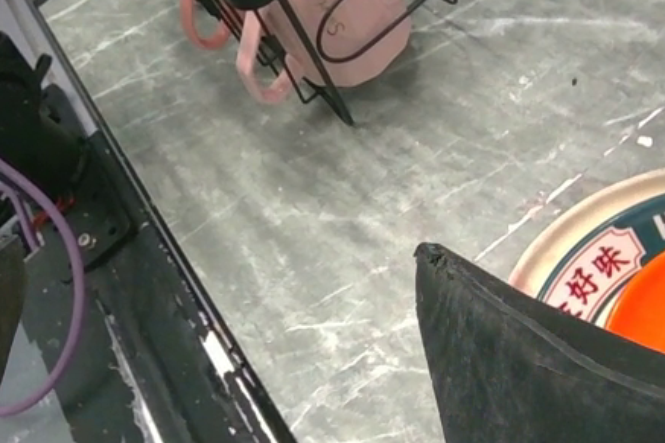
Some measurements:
Does the lettered-rim plate located at 633,244 come before or after the image centre in a left-to-right scan?
Answer: After.
To drag the lettered-rim plate located at 633,244 toward the middle of the image, which side of it do you hold, left or right?
Answer: Left.
